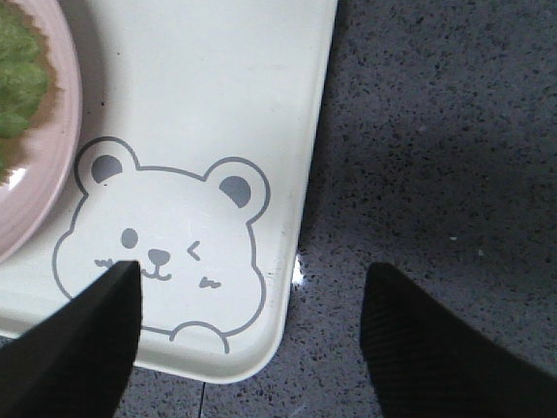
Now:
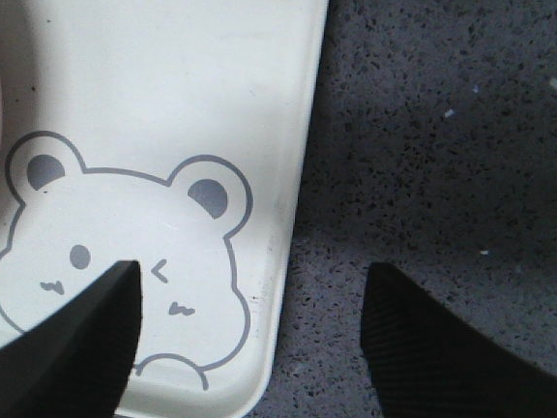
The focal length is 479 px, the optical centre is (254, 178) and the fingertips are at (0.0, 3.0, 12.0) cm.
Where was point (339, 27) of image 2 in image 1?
[339, 63]
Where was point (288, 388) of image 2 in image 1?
[296, 353]
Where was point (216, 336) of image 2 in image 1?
[237, 306]
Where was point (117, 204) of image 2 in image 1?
[162, 195]
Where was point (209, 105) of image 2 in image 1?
[238, 119]
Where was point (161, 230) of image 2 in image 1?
[196, 217]
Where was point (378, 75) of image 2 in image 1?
[368, 99]
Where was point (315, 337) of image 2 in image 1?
[319, 308]
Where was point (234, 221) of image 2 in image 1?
[255, 209]
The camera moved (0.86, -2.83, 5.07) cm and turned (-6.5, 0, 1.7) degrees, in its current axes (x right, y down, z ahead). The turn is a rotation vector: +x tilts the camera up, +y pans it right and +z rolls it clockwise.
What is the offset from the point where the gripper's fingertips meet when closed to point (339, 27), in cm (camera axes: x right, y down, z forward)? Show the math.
Same point in image 1: (339, 63)
Lens distortion: small
Without the rotation = (339, 63) rotated by (6.5, 0, -1.7) degrees = (338, 1)
Shift in y = 1 − 27 = -26 px
Pixels from centre = 1 − 178 = -177 px
Depth = (focal length × move down − pixels from centre × move ahead) ÷ shift = (479 × (-2.83) − (-177) × 5.07) ÷ (-26) = (-1355.57 − (-897.39)) ÷ (-26) = -458.18 ÷ (-26) = 17.6 cm
Right of the camera = (x − centre x) × depth ÷ focal length = (339 − 254) × 17.6 ÷ 479 = 3.1 cm
Down from the camera = (y − centre y) × depth ÷ focal length = (27 − 178) × 17.6 ÷ 479 = -5.5 cm
From the fingertips = (right, down, depth) − fingertips = (3.1, -5.5, 17.6) − (0.0, 3.0, 12.0) = (3.1, -8.5, 5.6) cm
Between the fingers? no
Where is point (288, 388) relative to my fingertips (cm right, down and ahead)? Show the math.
Same point in image 1: (296, 353)
Lens distortion: small
Without the rotation = (296, 353) rotated by (6.5, 0, -1.7) degrees = (299, 292)
Shift in y = 292 − 388 = -96 px
Pixels from centre = 292 − 178 = 114 px
Depth = (focal length × move down − pixels from centre × move ahead) ÷ shift = (479 × (-2.83) − 114 × 5.07) ÷ (-96) = (-1355.57 − 577.98) ÷ (-96) = -1933.55 ÷ (-96) = 20.1 cm
Right of the camera = (x − centre x) × depth ÷ focal length = (288 − 254) × 20.1 ÷ 479 = 1.4 cm
Down from the camera = (y − centre y) × depth ÷ focal length = (388 − 178) × 20.1 ÷ 479 = 8.8 cm
From the fingertips = (right, down, depth) − fingertips = (1.4, 8.8, 20.1) − (0.0, 3.0, 12.0) = (1.4, 5.8, 8.1) cm
Between the fingers? no
